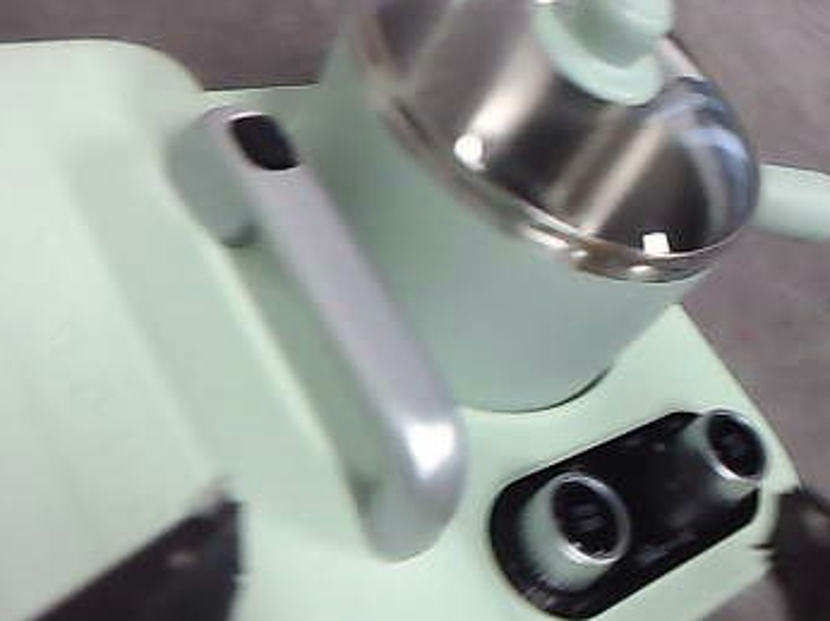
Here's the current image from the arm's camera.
1. In the frame, are the jaws right or left of the knob @ (574, 526)?
left
2. Vertically in the frame, which direction is the lid @ (531, 73) from the knob @ (574, 526): down or up?
up
3. Would the fingertips move past the lid @ (531, 73) with the gripper advancing 10cm?
no
